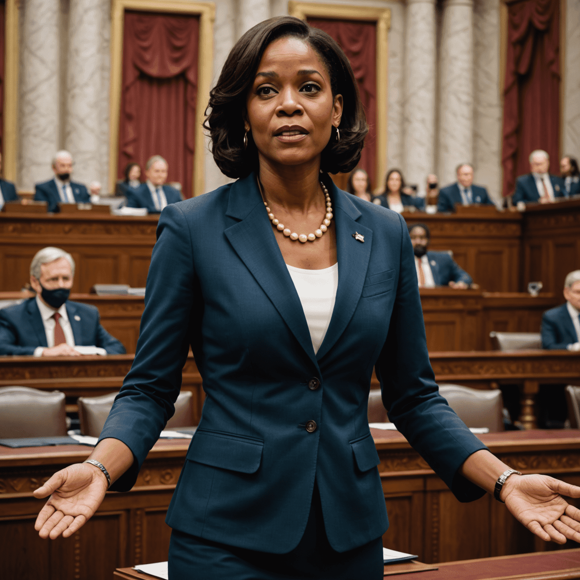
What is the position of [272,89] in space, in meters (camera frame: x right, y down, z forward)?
(-0.03, -0.31, 1.35)

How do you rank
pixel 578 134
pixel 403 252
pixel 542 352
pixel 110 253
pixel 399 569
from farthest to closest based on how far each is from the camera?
1. pixel 578 134
2. pixel 110 253
3. pixel 542 352
4. pixel 399 569
5. pixel 403 252

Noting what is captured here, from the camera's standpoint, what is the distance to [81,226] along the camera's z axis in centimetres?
863

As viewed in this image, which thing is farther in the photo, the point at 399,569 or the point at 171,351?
the point at 399,569

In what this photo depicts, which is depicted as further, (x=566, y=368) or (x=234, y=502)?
(x=566, y=368)

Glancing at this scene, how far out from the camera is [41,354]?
5417mm

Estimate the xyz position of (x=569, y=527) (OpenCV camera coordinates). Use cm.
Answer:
(40, 34, 126)

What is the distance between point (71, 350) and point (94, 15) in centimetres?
803

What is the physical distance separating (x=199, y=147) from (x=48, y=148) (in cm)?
226

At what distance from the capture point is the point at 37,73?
11.9m

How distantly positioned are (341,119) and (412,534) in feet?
7.66

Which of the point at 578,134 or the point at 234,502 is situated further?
the point at 578,134

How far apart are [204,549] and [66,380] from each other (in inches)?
159

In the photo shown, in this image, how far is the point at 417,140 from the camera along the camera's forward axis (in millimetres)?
13113

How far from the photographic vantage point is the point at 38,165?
39.1 ft

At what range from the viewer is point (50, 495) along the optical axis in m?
1.17

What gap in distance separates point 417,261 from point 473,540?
490 cm

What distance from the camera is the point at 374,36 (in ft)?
44.8

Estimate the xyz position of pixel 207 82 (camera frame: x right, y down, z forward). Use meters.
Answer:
(-1.23, -3.10, 13.03)

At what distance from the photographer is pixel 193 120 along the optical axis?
13.1m

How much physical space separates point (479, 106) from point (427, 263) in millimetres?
6329

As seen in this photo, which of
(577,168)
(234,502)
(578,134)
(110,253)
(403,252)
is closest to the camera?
(234,502)

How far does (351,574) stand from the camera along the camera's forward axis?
1.28 metres
